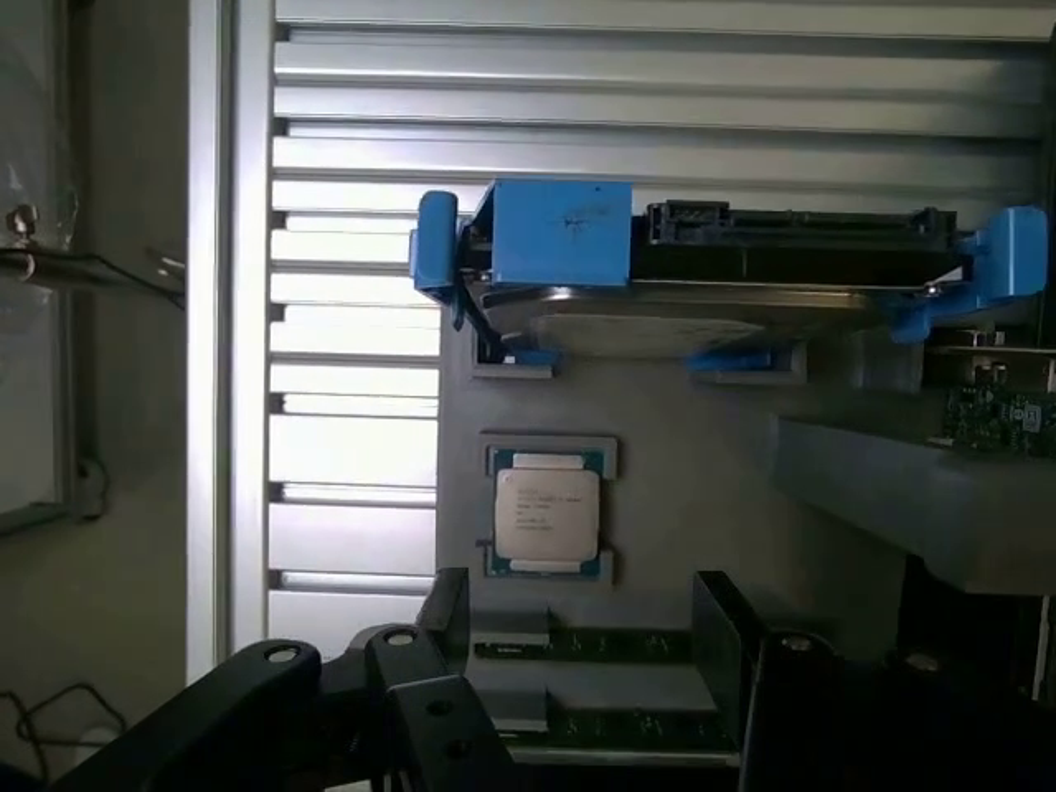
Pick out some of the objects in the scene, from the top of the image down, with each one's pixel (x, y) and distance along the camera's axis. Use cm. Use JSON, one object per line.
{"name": "blue plastic bracket", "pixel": [543, 231], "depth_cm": 12.1}
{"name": "blue plastic bracket", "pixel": [1010, 256], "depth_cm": 11.5}
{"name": "blue plastic bracket", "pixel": [433, 266], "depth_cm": 11.8}
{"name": "blue plastic bracket", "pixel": [520, 357], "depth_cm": 26.8}
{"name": "blue plastic bracket", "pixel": [753, 360], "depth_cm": 25.1}
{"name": "green circuit board", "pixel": [985, 418], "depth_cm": 22.8}
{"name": "gray plastic block", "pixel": [490, 443], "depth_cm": 26.9}
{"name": "gray fixture plate", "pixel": [693, 489], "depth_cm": 27.6}
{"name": "silver computer processor", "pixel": [545, 518], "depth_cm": 26.5}
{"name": "green circuit board", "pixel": [566, 644], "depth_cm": 26.5}
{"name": "green circuit board", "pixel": [611, 730], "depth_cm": 27.3}

